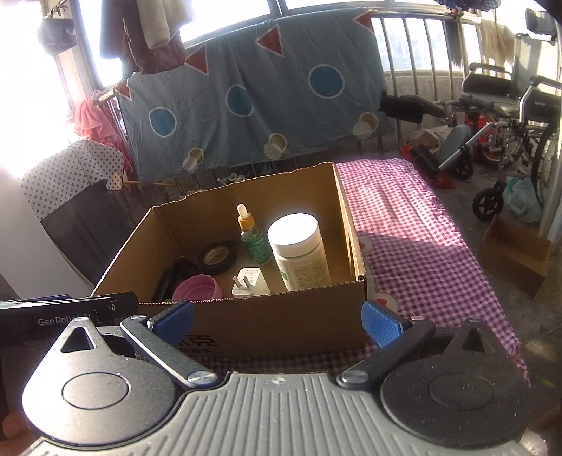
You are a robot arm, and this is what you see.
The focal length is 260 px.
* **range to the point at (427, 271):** 285 mm
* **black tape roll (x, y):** (217, 256)
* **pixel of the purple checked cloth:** (415, 246)
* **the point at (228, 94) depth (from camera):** 1319 mm
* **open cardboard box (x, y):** (281, 322)
